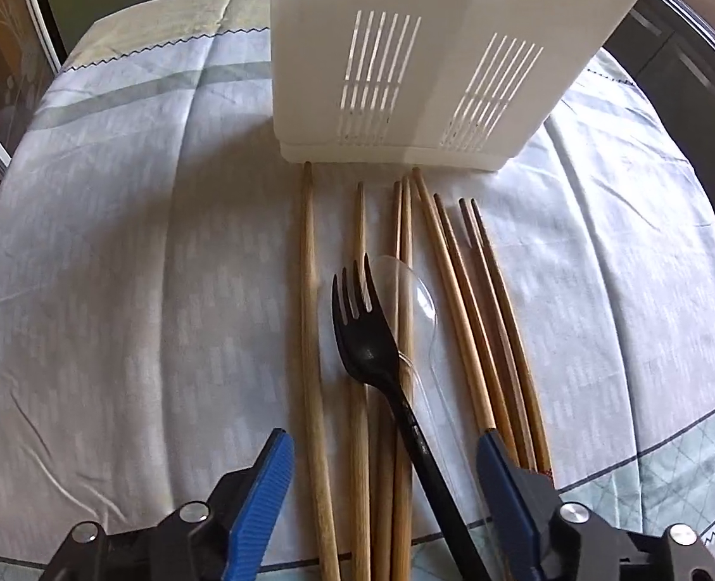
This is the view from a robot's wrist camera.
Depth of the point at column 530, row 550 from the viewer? approx. 6.1 centimetres
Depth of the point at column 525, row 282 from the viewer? approx. 19.2 centimetres
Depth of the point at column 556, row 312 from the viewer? approx. 18.8 centimetres
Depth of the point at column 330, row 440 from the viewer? approx. 15.0 centimetres
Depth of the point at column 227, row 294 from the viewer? approx. 16.9 centimetres
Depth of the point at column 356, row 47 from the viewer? approx. 13.1 centimetres
